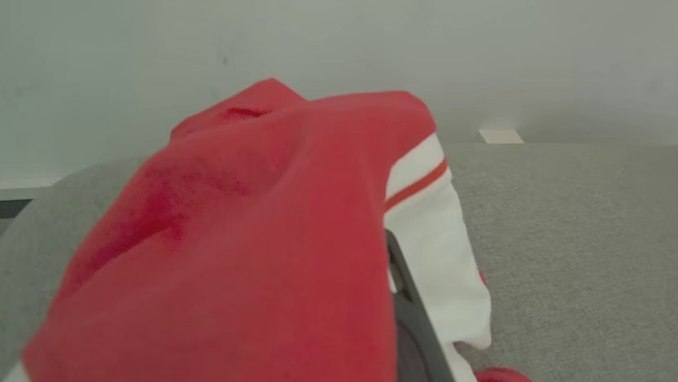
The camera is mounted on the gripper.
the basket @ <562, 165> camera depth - Basket not found
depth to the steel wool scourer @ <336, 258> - Not in this picture
